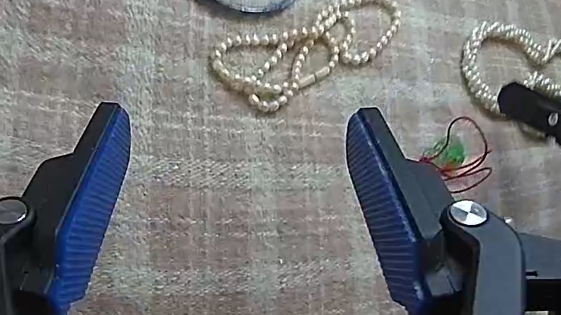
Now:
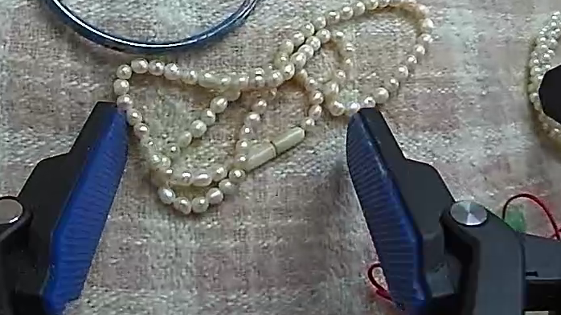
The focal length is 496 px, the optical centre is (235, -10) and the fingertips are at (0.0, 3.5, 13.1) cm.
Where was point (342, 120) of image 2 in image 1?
[349, 66]
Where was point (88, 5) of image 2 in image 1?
out of view
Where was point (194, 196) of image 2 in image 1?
[270, 100]
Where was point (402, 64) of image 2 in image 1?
[383, 36]
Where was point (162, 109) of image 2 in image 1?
[250, 48]
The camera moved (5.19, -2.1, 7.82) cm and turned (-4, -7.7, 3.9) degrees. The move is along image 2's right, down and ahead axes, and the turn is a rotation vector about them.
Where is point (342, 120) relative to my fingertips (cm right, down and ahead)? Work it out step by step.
Same point in image 1: (349, 66)
Lens distortion: small
Without the rotation = (349, 66) rotated by (4, 7.7, -3.9) degrees = (425, 23)
Disparity in y = 23 − 120 = -97 px
Pixels from centre = 23 − (-10) = 33 px
Depth = (focal length × move down − pixels from centre × move ahead) ÷ disparity = (496 × (-2.1) − 33 × 7.82) ÷ (-97) = (-1041.6 − 258.06) ÷ (-97) = -1299.66 ÷ (-97) = 13.4 cm
Right of the camera ≈ 3.0 cm
Down from the camera ≈ 3.7 cm
From the fingertips = (right, down, depth) − fingertips = (3.0, 3.7, 13.4) − (0.0, 3.5, 13.1) = (3.0, 0.2, 0.3) cm
Would the fingertips close on that exact spot? maybe
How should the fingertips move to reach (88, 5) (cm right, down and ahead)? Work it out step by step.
Same point in image 1: out of view, so can't triangulate
Estimated depth ≈ 12.3 cm
Right of the camera ≈ -3.8 cm
Down from the camera ≈ 0.4 cm
From the fingertips = (right, down, depth) − fingertips = (-3.8, 0.4, 12.3) − (0.0, 3.5, 13.1) = (-3.8, -3.1, -0.8) cm
Would the fingertips close on that exact spot? no
